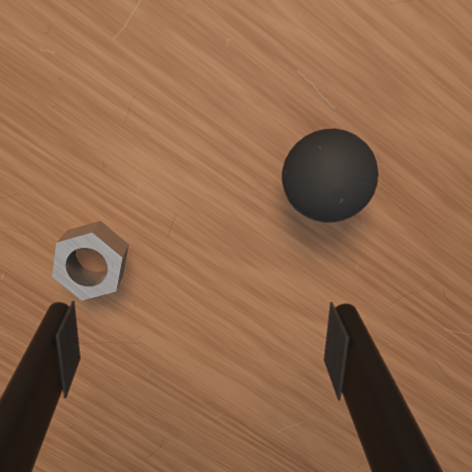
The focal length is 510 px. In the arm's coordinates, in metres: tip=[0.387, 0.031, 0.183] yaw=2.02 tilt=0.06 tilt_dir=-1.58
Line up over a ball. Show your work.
Ball: pixel (329, 175)
Spot straight below the gripper: (211, 229)
Offset right in the image ≈ 0.046 m
Offset up in the image ≈ 0.039 m
Image right, in the arm's axes = (cos(yaw), sin(yaw)) = (cos(2.02), sin(2.02)) = (-0.434, 0.901)
Image up, in the arm's axes = (-sin(yaw), cos(yaw)) = (-0.901, -0.434)
Move = offset right × image right + offset up × image up = 0.046 × (-0.434, 0.901) + 0.039 × (-0.901, -0.434) = (-0.055, 0.025) m
Target = tip + move = (0.387, 0.031) + (-0.055, 0.025) = (0.332, 0.056) m
Length of the move = √((-0.055)² + 0.025²) = 0.060 m
Lined up to begin with (within 0.02 m)? 0.060 ≥ 0.02, so no
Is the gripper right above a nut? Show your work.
Nut: pixel (82, 275)
Spot straight below the gripper: (211, 229)
Offset right in the image ≈ -0.065 m
Offset up in the image ≈ -0.023 m
Image right, in the arm's axes = (cos(yaw), sin(yaw)) = (cos(2.02), sin(2.02)) = (-0.434, 0.901)
Image up, in the arm's axes = (-sin(yaw), cos(yaw)) = (-0.901, -0.434)
Move = offset right × image right + offset up × image up = -0.065 × (-0.434, 0.901) + (-0.023) × (-0.901, -0.434) = (0.049, -0.049) m
Target = tip + move = (0.387, 0.031) + (0.049, -0.049) = (0.436, -0.018) m
Length of the move = √(0.049² + (-0.049)²) = 0.069 m
Lined up (within 0.02 m)? 0.069 ≥ 0.02, so no
